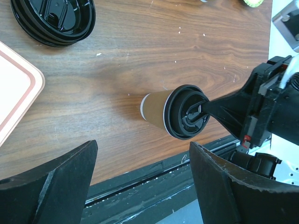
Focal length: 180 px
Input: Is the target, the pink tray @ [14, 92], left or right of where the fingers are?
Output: Left.
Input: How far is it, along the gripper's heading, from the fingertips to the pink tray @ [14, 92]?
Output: 93 millimetres.
